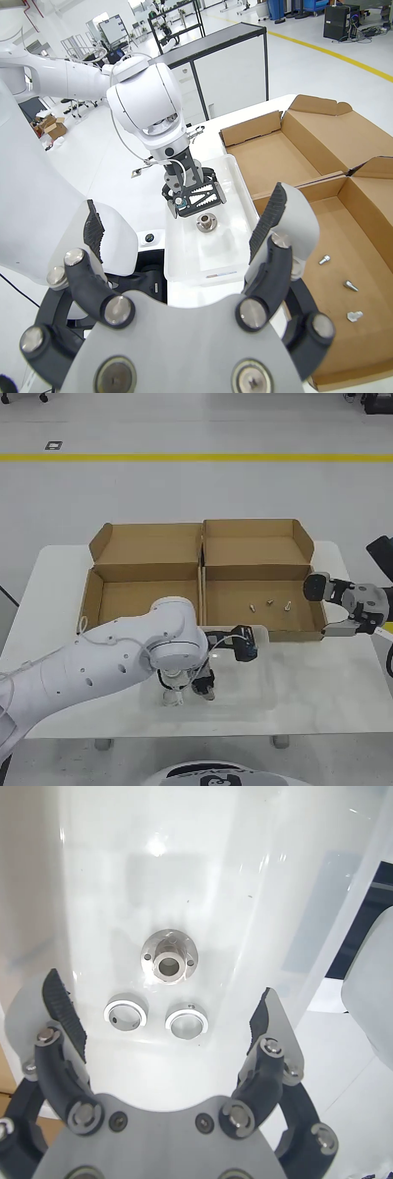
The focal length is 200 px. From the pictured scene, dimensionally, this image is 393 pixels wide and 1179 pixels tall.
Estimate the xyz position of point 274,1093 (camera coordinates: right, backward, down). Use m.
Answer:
(0.026, -0.074, 0.038)

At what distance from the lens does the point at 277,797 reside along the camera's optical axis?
0.15 m

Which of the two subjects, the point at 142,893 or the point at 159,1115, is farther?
the point at 142,893

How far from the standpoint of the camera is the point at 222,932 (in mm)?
200

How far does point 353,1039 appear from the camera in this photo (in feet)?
4.30

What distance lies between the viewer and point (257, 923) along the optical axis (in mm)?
199

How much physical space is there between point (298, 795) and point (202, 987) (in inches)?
7.01

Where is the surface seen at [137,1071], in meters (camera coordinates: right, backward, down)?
(-0.082, -0.280, 0.127)

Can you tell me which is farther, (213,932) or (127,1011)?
(127,1011)

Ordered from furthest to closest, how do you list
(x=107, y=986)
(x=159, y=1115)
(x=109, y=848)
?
(x=107, y=986) → (x=109, y=848) → (x=159, y=1115)

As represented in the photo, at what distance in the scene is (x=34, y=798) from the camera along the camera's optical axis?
4.43 inches

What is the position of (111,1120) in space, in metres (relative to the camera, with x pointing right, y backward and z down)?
(-0.025, -0.057, 0.042)

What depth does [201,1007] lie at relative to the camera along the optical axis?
0.786ft

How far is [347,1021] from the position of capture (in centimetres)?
122.3

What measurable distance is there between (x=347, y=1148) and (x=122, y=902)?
3.22m

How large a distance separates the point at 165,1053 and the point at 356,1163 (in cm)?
372.1

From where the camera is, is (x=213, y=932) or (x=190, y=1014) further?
(x=190, y=1014)

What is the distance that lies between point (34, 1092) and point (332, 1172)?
12.652ft

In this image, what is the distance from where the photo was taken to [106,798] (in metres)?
0.14

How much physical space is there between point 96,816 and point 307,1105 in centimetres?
21.9

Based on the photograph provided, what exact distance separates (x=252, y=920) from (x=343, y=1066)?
1.67m

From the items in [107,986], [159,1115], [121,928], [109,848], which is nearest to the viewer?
[159,1115]

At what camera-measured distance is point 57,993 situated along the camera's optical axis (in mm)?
89
